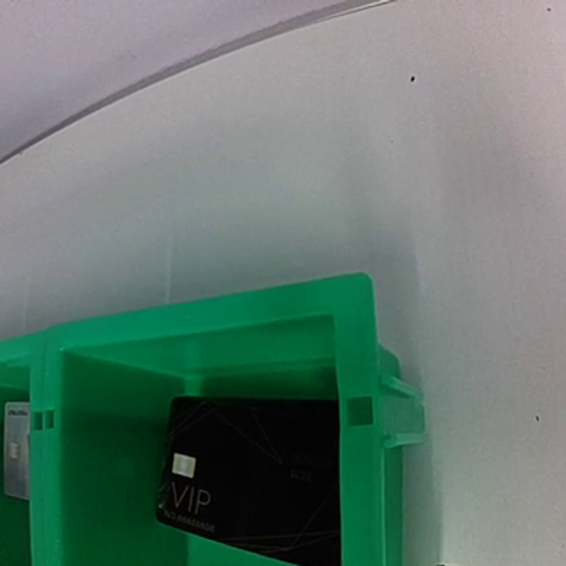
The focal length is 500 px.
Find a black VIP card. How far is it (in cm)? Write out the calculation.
Position in the image: (250, 482)
Edges: (249, 550), (252, 399)
Apparent span = sqrt((252 - 249)**2 + (550 - 399)**2) = 151 px
Physical span ~ 5.7 cm
Distance from the camera = focal length * physical span / apparent span = 500 * 5.7 / 151 = 18.9 cm
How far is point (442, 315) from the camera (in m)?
0.190
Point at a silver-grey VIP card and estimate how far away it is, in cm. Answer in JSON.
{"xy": [16, 458], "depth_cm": 24.9}
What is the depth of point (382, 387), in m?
0.122
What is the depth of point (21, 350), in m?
0.178
